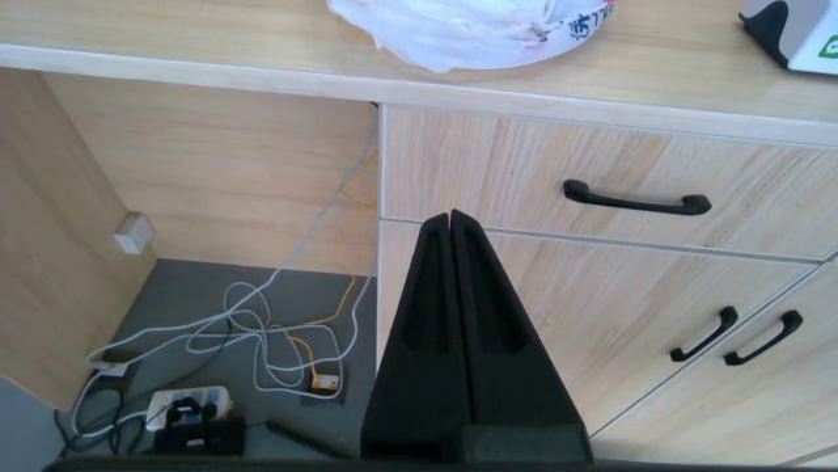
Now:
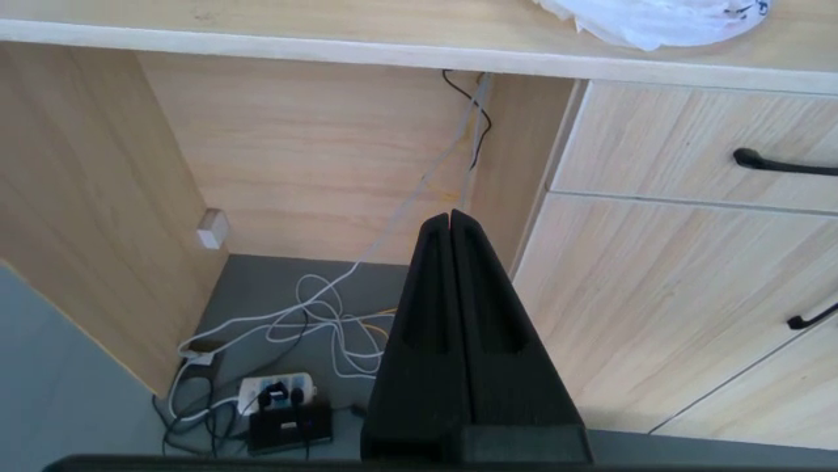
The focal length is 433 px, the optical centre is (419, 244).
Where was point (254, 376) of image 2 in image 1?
[167, 390]
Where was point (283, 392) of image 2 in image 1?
[193, 407]
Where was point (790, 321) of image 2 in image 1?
[671, 353]
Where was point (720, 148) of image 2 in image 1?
[548, 179]
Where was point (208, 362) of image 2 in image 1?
[121, 373]
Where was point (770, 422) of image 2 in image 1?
[683, 446]
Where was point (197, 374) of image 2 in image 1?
[107, 386]
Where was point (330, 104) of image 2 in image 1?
[240, 108]
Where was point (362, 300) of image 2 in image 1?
[291, 310]
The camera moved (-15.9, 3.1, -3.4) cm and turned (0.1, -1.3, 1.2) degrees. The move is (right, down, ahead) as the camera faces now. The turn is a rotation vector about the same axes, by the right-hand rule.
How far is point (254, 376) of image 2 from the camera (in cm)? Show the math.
Match in image 1: (167, 390)
Lens distortion: small
With the camera's turn undone = (167, 390) rotated by (-0.1, 1.3, -1.2) degrees = (183, 394)
Disparity in x = 183 − 254 = -71 px
Pixels from centre = 183 − 419 = -236 px
Depth = (focal length × move right − pixels from centre × move ahead) / disparity = (433 × (-15.9) − (-236) × (-3.4)) / (-71) = (-6884.7 − 802.4) / (-71) = -7687.1 / (-71) = 108.3 cm
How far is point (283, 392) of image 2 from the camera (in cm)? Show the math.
Match in image 1: (193, 407)
Lens distortion: small
With the camera's turn undone = (193, 407) rotated by (-0.1, 1.3, -1.2) degrees = (209, 411)
Disparity in x = 209 − 283 = -74 px
Pixels from centre = 209 − 419 = -210 px
Depth = (focal length × move right − pixels from centre × move ahead) / disparity = (433 × (-15.9) − (-210) × (-3.4)) / (-74) = (-6884.7 − 714) / (-74) = -7598.7 / (-74) = 102.7 cm
